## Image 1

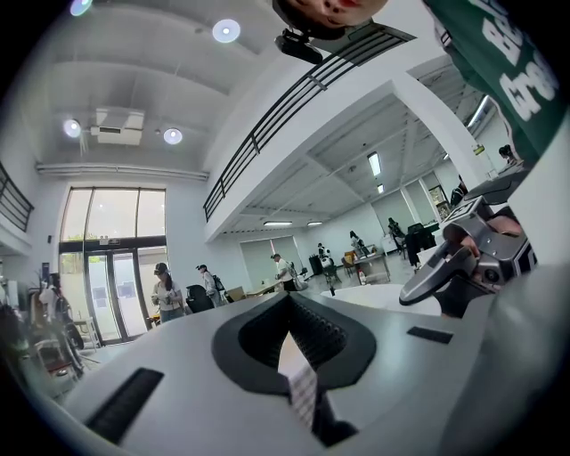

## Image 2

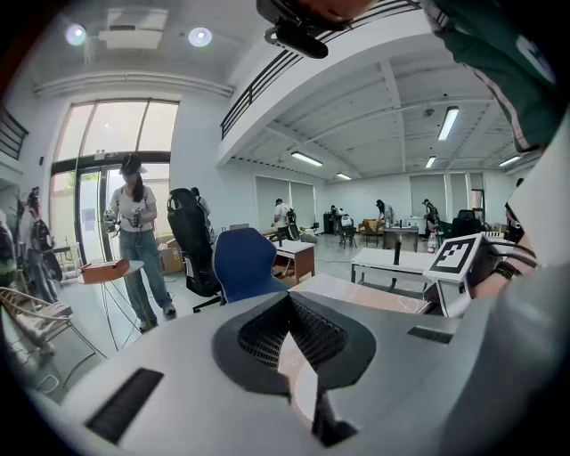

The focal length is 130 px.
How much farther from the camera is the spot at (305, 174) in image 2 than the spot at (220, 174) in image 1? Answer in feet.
6.7 feet

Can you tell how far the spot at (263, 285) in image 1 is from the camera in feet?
14.5 feet

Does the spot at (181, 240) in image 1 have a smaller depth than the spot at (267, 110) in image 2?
no

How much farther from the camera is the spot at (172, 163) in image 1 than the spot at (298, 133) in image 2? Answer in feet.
3.2 feet

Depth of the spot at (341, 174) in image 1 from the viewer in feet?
9.9 feet

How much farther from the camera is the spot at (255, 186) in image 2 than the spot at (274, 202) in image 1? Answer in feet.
1.7 feet

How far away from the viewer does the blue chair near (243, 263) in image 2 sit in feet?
2.7 feet

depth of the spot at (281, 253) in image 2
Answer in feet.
5.4 feet

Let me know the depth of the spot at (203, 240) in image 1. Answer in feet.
12.4 feet

